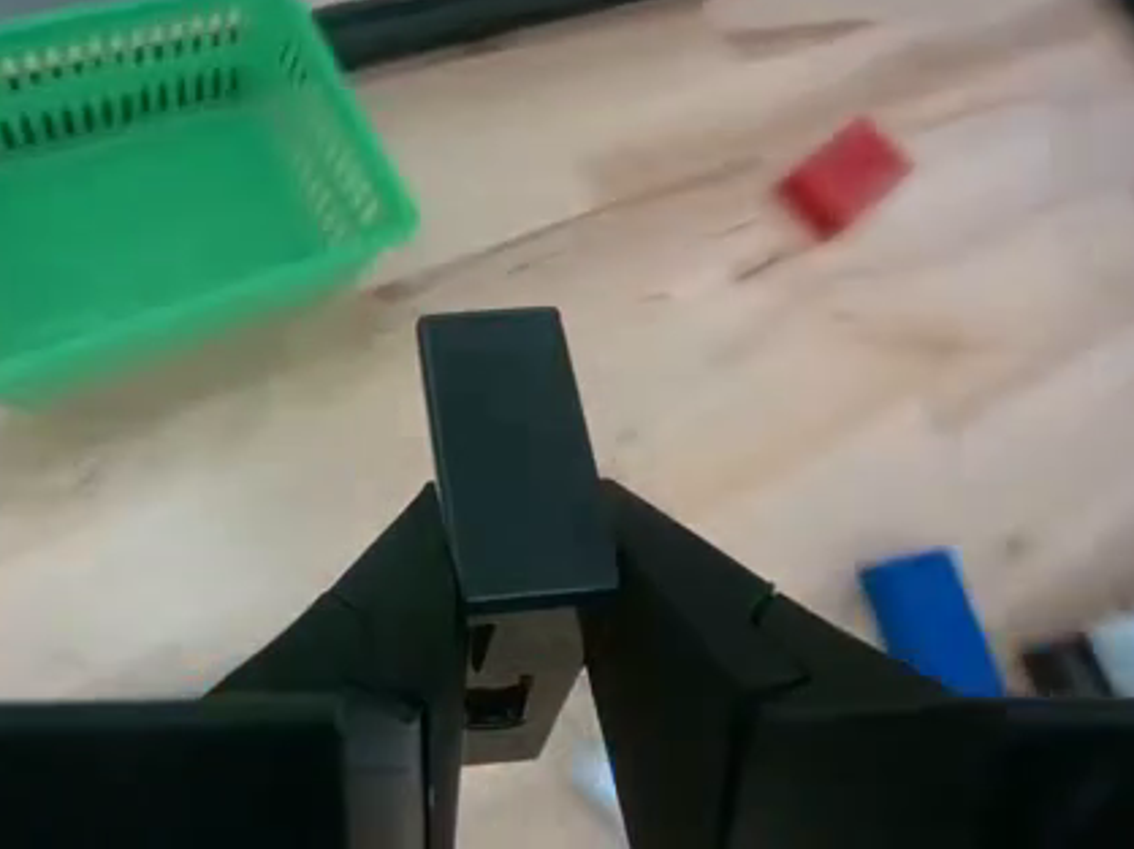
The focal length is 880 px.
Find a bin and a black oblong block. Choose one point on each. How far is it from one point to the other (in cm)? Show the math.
Bin: pixel (104, 185), depth ≈ 32.1 cm
Black oblong block: pixel (511, 459), depth ≈ 9.0 cm
Difference across the image ≈ 15.3 cm
Depth difference = 32.1 − 9.0 = 23.1 cm
Straight-line distance = √(difference across the image² + depth difference²) = √(15.3² + 23.1²) = 27.7 cm
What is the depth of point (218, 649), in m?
0.278
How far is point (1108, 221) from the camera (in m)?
0.466
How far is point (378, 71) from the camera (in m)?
0.377
